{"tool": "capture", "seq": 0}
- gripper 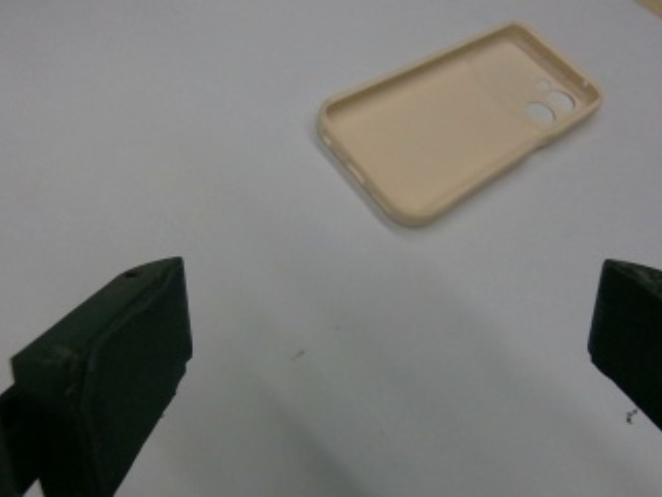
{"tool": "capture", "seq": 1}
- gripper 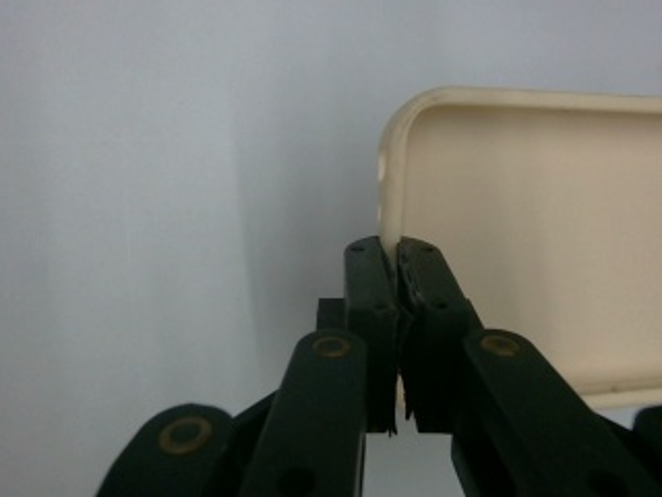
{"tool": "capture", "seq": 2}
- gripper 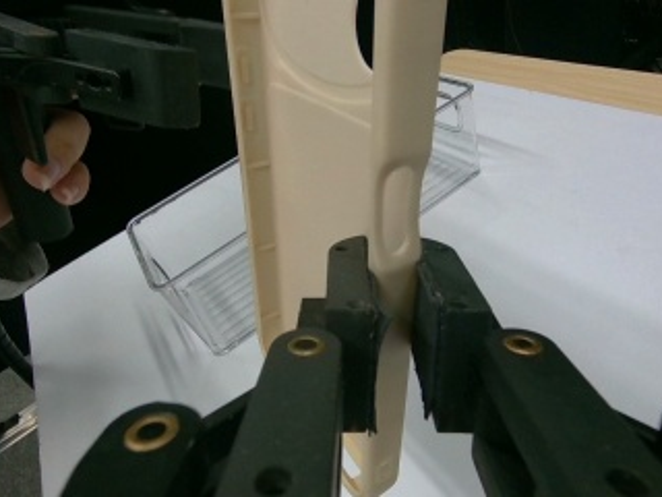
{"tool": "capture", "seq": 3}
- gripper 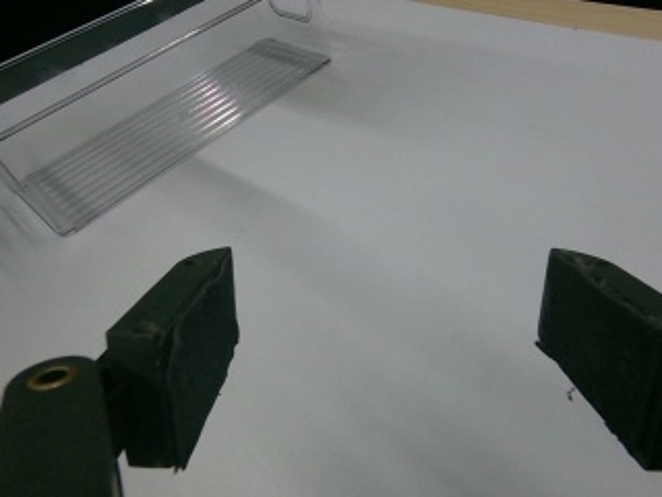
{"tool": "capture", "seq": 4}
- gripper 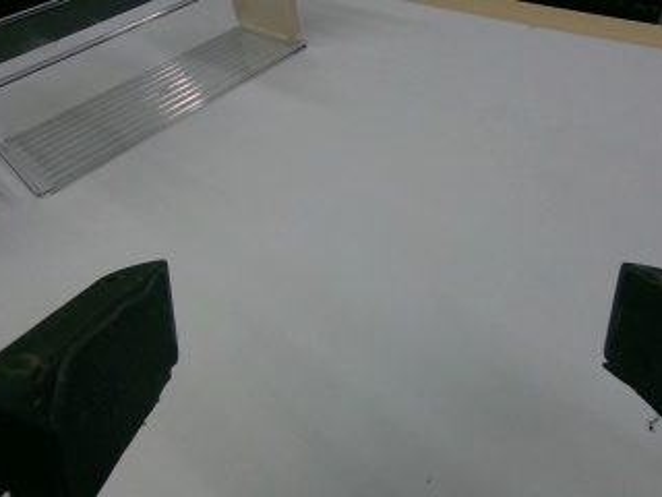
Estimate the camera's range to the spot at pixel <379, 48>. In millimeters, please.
382 millimeters
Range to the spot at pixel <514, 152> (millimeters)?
270 millimeters
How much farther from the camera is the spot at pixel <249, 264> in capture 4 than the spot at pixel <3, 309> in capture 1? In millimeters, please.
102 millimeters
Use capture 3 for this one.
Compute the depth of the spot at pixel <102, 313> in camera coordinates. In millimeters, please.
244 millimeters
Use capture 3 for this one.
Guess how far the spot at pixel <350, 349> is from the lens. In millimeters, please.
202 millimeters
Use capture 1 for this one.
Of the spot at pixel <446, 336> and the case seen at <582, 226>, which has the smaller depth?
the spot at pixel <446, 336>
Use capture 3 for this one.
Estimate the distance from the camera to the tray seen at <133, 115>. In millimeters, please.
375 millimeters
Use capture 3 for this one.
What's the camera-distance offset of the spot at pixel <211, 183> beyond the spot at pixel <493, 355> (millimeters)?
113 millimeters
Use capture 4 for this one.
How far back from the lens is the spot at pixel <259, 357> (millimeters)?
201 millimeters
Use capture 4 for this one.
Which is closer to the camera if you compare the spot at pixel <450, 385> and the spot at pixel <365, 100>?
the spot at pixel <450, 385>
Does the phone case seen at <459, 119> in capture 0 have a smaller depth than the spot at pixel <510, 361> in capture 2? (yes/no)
no
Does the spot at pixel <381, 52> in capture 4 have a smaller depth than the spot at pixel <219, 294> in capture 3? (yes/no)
no
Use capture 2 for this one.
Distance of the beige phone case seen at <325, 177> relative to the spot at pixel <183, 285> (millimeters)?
197 millimeters
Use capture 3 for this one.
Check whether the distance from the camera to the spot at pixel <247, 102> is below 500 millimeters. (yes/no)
yes
